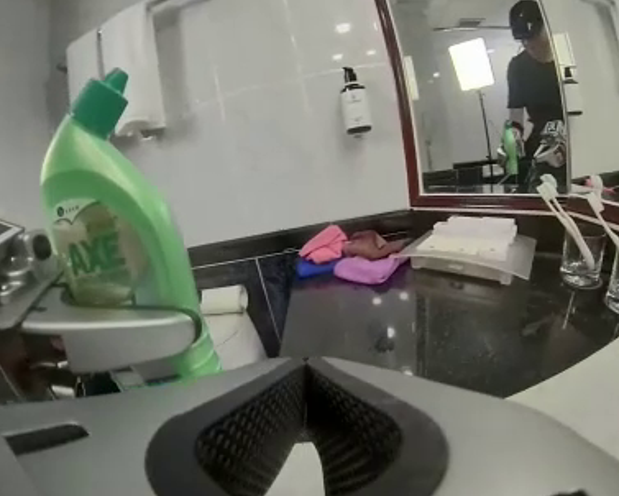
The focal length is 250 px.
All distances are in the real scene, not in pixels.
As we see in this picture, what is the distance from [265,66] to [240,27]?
14.7 centimetres

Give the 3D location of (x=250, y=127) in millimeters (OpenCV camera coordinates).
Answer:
(-161, -326, 617)

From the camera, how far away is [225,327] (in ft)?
2.225

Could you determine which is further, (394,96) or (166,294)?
(394,96)

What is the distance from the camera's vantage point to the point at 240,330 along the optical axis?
715 millimetres

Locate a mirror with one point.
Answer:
[514,51]

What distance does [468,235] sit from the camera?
0.491 meters

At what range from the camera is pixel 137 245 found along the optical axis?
12.8cm

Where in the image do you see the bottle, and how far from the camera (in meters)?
(114,235), 0.122 meters

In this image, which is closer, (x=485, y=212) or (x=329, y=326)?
(x=329, y=326)

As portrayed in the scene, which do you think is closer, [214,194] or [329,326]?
[329,326]

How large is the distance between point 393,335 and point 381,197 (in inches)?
16.38

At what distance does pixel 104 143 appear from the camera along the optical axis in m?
0.121

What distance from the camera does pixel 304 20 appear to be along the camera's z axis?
51.6 cm

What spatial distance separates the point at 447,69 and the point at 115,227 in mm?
767

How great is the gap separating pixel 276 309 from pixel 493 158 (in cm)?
76.9

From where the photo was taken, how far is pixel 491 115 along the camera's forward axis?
0.516 metres

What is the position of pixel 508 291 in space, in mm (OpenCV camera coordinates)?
(346, 81, 367)

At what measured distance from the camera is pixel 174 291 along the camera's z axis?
0.140 meters
